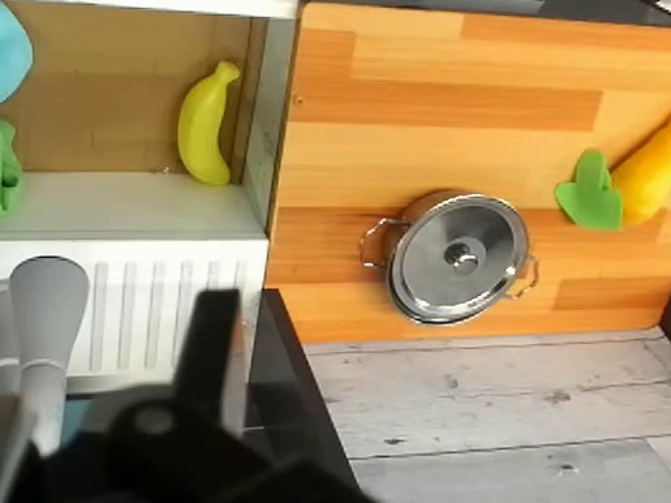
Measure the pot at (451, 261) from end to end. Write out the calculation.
Actual span ~ 10.6 cm
Endpoints: (386, 285), (523, 223)
Span in the image = sqrt((523 - 386)**2 + (285 - 223)**2) = 150 px
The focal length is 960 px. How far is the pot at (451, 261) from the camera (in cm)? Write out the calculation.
Distance = focal length * actual span / span in the image = 960 * 10.6 / 150 = 67.8 cm
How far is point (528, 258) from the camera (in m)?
0.689
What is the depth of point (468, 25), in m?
0.623
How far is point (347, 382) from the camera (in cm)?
68.9
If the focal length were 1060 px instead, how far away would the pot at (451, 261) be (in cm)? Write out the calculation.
Distance = focal length * actual span / span in the image = 1060 * 10.6 / 150 = 74.9 cm
